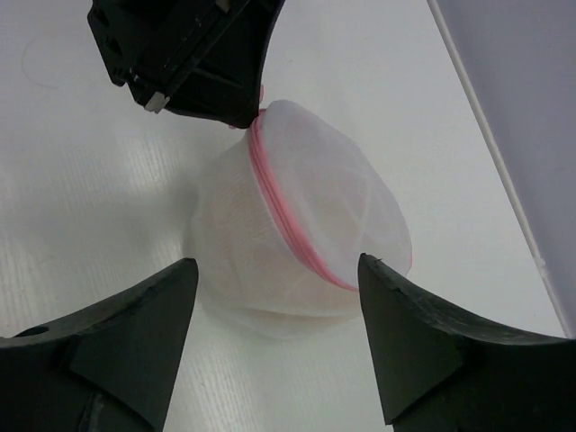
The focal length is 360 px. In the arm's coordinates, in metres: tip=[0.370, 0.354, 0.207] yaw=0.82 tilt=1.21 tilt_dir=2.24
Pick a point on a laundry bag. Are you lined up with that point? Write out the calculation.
Laundry bag: pixel (294, 202)
Where the gripper would land, going straight down: (212, 298)
Offset right in the picture: about 0.021 m
Offset up in the picture: about 0.041 m
Picture right, in the arm's axes = (cos(yaw), sin(yaw)) = (cos(0.82), sin(0.82)) = (0.682, 0.731)
Picture up, in the arm's axes = (-sin(yaw), cos(yaw)) = (-0.731, 0.682)
Move = offset right * picture right + offset up * picture up = 0.021 * (0.682, 0.731) + 0.041 * (-0.731, 0.682) = (-0.016, 0.043) m
New position = tip + move = (0.370, 0.354) + (-0.016, 0.043) = (0.354, 0.397) m
Length of the move = sqrt((-0.016)^2 + 0.043^2) = 0.046 m
Lined up (within 0.02 m)? 0.046 >= 0.02, so no
